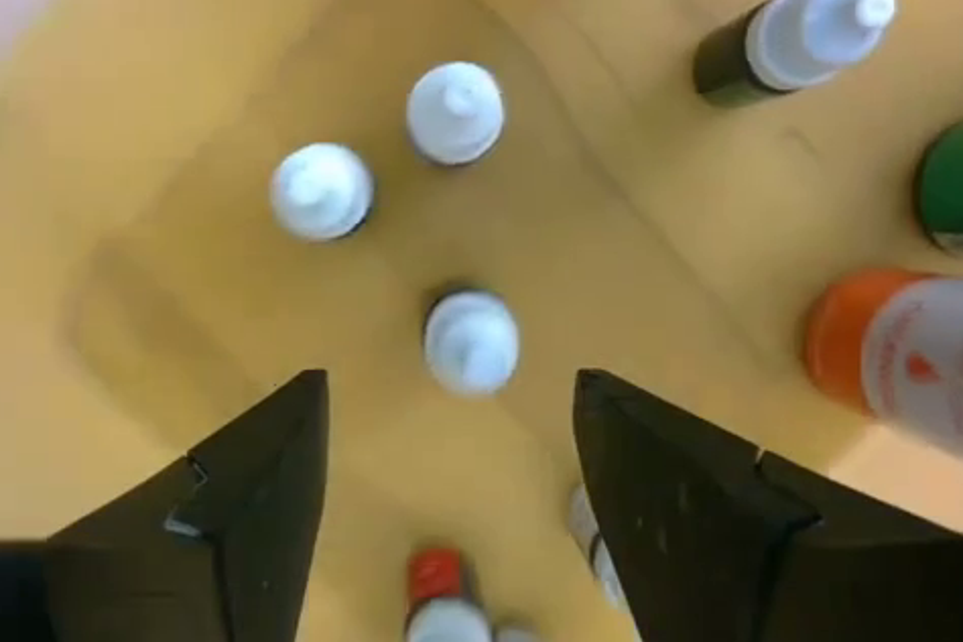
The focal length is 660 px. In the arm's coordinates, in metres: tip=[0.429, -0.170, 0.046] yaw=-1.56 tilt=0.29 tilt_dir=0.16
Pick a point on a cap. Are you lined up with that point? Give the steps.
Cap: at (472, 330)
Spot straight below the gripper: (462, 391)
Offset right in the image ≈ 0.002 m
Offset up in the image ≈ 0.011 m
Image right, in the arm's axes = (cos(yaw), sin(yaw)) = (cos(-1.56), sin(-1.56)) = (0.011, -1.000)
Image up, in the arm's axes = (-sin(yaw), cos(yaw)) = (1.000, 0.011)
Move = offset right * image right + offset up * image up = 0.002 * (0.011, -1.000) + 0.011 * (1.000, 0.011) = (0.011, -0.002) m
Target = tip + move = (0.429, -0.170) + (0.011, -0.002) = (0.440, -0.172) m
Distance to move = sqrt(0.011^2 + (-0.002)^2) = 0.011 m
Lined up (within 0.02 m)? 0.011 < 0.02, so yes
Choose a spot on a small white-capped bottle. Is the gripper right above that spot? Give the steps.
Small white-capped bottle: at (322, 183)
Spot straight below the gripper: (462, 391)
Offset right in the image ≈ -0.024 m
Offset up in the image ≈ 0.036 m
Image right, in the arm's axes = (cos(yaw), sin(yaw)) = (cos(-1.56), sin(-1.56)) = (0.011, -1.000)
Image up, in the arm's axes = (-sin(yaw), cos(yaw)) = (1.000, 0.011)
Move = offset right * image right + offset up * image up = -0.024 * (0.011, -1.000) + 0.036 * (1.000, 0.011) = (0.036, 0.024) m
Target = tip + move = (0.429, -0.170) + (0.036, 0.024) = (0.465, -0.146) m
Distance to move = sqrt(0.036^2 + 0.024^2) = 0.043 m
Lined up (within 0.02 m)? 0.043 >= 0.02, so no
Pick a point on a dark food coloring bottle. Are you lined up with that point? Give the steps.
Dark food coloring bottle: at (775, 53)
Spot straight below the gripper: (462, 391)
Offset right in the image ≈ 0.058 m
Offset up in the image ≈ 0.061 m
Image right, in the arm's axes = (cos(yaw), sin(yaw)) = (cos(-1.56), sin(-1.56)) = (0.011, -1.000)
Image up, in the arm's axes = (-sin(yaw), cos(yaw)) = (1.000, 0.011)
Move = offset right * image right + offset up * image up = 0.058 * (0.011, -1.000) + 0.061 * (1.000, 0.011) = (0.062, -0.057) m
Target = tip + move = (0.429, -0.170) + (0.062, -0.057) = (0.491, -0.227) m
Distance to move = sqrt(0.062^2 + (-0.057)^2) = 0.084 m
Lined up (within 0.02 m)? 0.084 >= 0.02, so no
